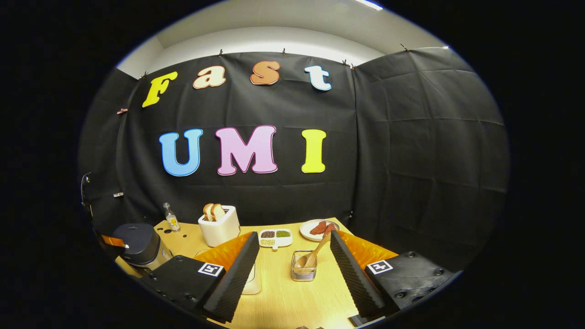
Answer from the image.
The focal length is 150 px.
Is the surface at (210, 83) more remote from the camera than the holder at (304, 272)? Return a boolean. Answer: true
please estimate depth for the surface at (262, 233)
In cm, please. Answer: About 67.7 cm from the camera.
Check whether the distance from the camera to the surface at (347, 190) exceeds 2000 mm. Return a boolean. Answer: false
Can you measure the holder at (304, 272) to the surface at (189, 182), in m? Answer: ~0.835 m
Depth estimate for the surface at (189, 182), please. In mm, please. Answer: I'd estimate 745 mm.
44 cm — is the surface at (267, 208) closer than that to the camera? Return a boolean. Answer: false
